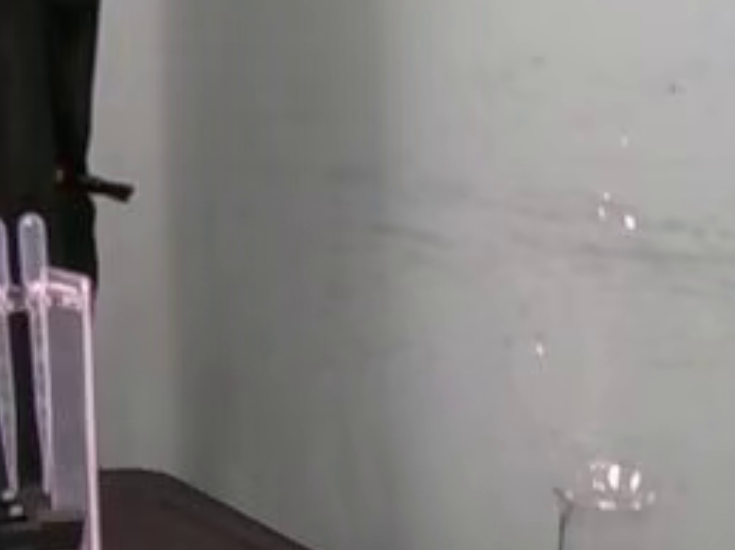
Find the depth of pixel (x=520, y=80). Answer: roughly 88.5 cm
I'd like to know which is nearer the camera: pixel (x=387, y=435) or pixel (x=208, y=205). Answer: pixel (x=387, y=435)
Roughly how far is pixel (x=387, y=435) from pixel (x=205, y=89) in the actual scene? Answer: roughly 44.5 cm
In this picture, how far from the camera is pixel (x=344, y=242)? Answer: roughly 107.6 cm
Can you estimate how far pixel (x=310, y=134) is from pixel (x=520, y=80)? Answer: roughly 28.0 cm
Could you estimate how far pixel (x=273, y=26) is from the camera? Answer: roughly 113.2 cm
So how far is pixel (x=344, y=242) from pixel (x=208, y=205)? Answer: roughly 25.0 cm
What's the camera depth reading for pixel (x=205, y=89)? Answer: roughly 123.9 cm
